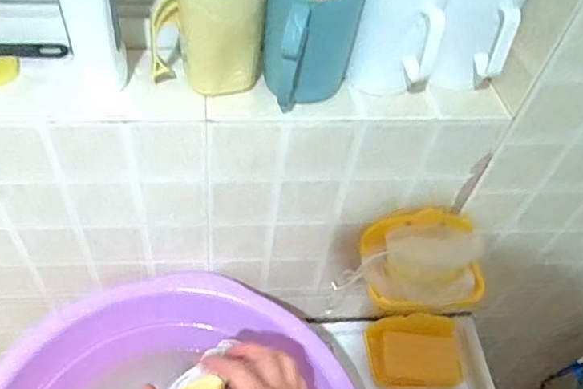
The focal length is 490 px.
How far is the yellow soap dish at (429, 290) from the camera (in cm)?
58.3
